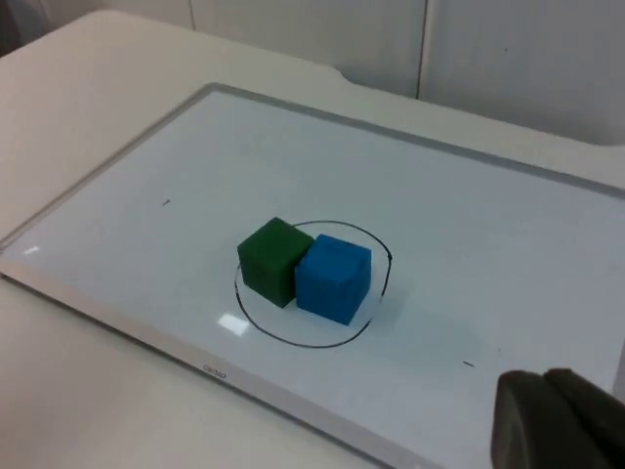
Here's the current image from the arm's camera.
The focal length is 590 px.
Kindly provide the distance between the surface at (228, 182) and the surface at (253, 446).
About 32.6 cm apart.
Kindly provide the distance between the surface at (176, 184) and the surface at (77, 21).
About 53.2 cm apart.
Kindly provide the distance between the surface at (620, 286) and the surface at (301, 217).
About 31.0 cm apart.
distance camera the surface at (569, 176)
66.1 cm.
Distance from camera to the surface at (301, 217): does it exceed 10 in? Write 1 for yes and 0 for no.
1
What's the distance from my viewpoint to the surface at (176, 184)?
I'd say 68.1 cm.
